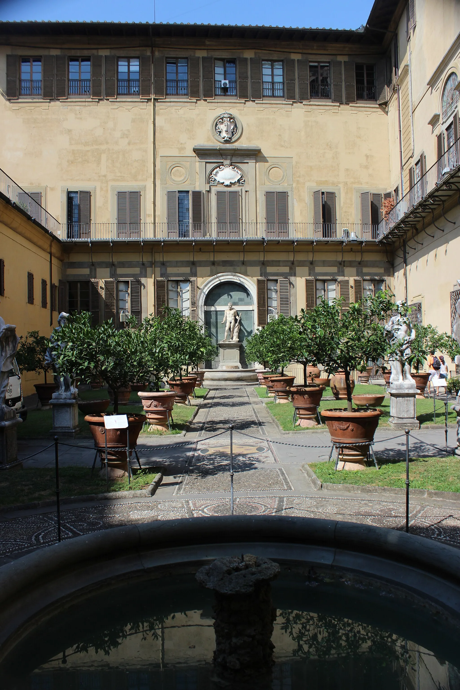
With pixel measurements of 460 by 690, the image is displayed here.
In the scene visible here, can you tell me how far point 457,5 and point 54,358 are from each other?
17.4 m

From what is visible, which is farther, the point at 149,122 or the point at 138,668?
the point at 149,122

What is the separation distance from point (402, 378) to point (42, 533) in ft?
26.8

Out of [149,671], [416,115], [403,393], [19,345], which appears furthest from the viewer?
[416,115]

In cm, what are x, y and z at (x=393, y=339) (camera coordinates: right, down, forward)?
(334, -10, 1091)

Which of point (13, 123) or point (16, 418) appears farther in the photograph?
point (13, 123)

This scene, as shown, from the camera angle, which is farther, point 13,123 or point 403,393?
point 13,123

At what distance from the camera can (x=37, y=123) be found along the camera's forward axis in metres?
27.0

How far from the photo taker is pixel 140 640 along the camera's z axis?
3221 millimetres

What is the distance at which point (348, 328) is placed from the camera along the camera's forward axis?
817cm

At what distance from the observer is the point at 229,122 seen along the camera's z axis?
91.3 feet

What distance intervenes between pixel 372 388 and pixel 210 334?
9.92 meters

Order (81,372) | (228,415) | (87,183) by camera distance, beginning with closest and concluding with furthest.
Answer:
(81,372) < (228,415) < (87,183)

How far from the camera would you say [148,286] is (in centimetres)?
2722

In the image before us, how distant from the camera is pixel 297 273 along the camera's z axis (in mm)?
27641

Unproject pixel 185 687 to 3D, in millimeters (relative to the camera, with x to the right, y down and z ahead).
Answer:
(-226, 1747, 2723)

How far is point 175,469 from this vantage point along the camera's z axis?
7.76m

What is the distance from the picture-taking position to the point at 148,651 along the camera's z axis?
10.2 feet

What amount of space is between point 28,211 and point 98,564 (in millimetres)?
24668

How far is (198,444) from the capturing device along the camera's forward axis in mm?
9789

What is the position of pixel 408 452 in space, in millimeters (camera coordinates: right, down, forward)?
(2500, 1502, 7457)

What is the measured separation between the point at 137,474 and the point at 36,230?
1791 cm

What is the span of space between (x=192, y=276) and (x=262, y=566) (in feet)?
82.1
